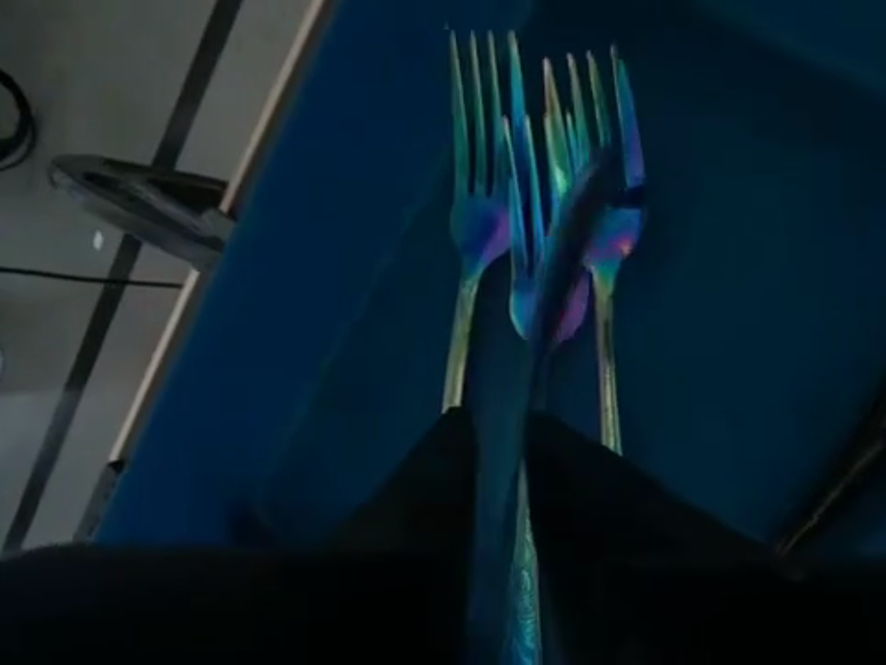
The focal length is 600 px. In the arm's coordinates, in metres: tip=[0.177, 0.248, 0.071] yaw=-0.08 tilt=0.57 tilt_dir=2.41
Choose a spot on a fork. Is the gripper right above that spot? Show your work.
Fork: pixel (478, 220)
Going straight down, the gripper lands at: (613, 398)
Error right in the picture ≈ -0.038 m
Error up in the picture ≈ 0.054 m
Picture right, in the arm's axes = (cos(yaw), sin(yaw)) = (cos(-0.08), sin(-0.08)) = (0.997, -0.080)
Picture up, in the arm's axes = (-sin(yaw), cos(yaw)) = (0.080, 0.997)
Move = error right × picture right + error up × picture up = -0.038 × (0.997, -0.080) + 0.054 × (0.080, 0.997) = (-0.034, 0.057) m
New position = tip + move = (0.177, 0.248) + (-0.034, 0.057) = (0.143, 0.305) m
Distance to move = √((-0.034)² + 0.057²) = 0.066 m
Lined up (within 0.02 m)? 0.066 ≥ 0.02, so no
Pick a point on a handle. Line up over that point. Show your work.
Handle: pixel (466, 296)
Going straight down, the gripper lands at: (613, 398)
Error right in the picture ≈ -0.047 m
Error up in the picture ≈ 0.032 m
Picture right, in the arm's axes = (cos(yaw), sin(yaw)) = (cos(-0.08), sin(-0.08)) = (0.997, -0.080)
Picture up, in the arm's axes = (-sin(yaw), cos(yaw)) = (0.080, 0.997)
Move = error right × picture right + error up × picture up = -0.047 × (0.997, -0.080) + 0.032 × (0.080, 0.997) = (-0.044, 0.036) m
New position = tip + move = (0.177, 0.248) + (-0.044, 0.036) = (0.133, 0.284) m
Distance to move = √((-0.044)² + 0.036²) = 0.057 m
Lined up to begin with (within 0.02 m)? 0.057 ≥ 0.02, so no
